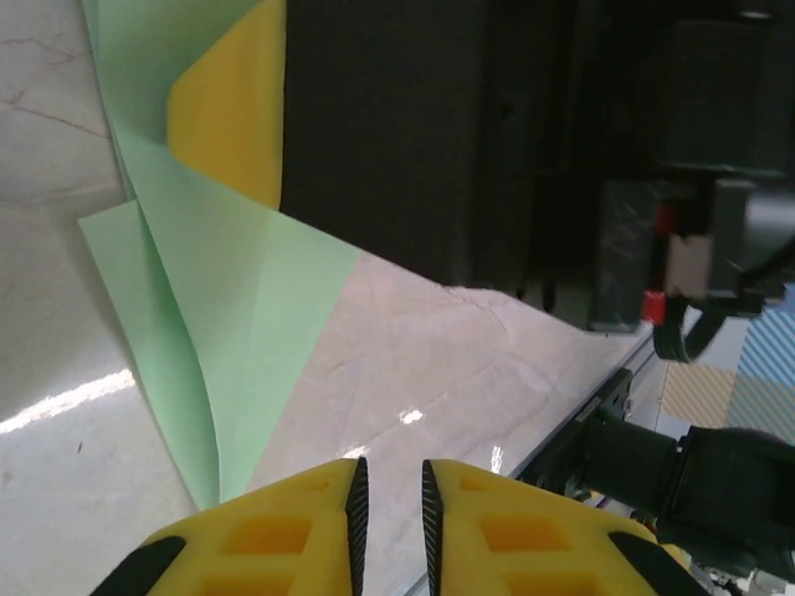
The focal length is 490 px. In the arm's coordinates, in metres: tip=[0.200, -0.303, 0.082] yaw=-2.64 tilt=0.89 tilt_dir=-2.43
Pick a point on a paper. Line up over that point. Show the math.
Paper: pixel (117, 232)
Going straight down, the gripper lands at: (208, 385)
Offset right in the image: about -0.017 m
Offset up in the image: about 0.044 m
Image right, in the arm's axes = (cos(yaw), sin(yaw)) = (cos(-2.64), sin(-2.64)) = (-0.877, -0.481)
Image up, in the arm's axes = (-sin(yaw), cos(yaw)) = (0.481, -0.877)
Move = offset right * image right + offset up * image up = -0.017 * (-0.877, -0.481) + 0.044 * (0.481, -0.877) = (0.036, -0.030) m
New position = tip + move = (0.200, -0.303) + (0.036, -0.030) = (0.236, -0.333) m
Distance to move = sqrt(0.036^2 + (-0.030)^2) = 0.047 m
Lined up before moving (within 0.02 m)? 0.047 >= 0.02, so no
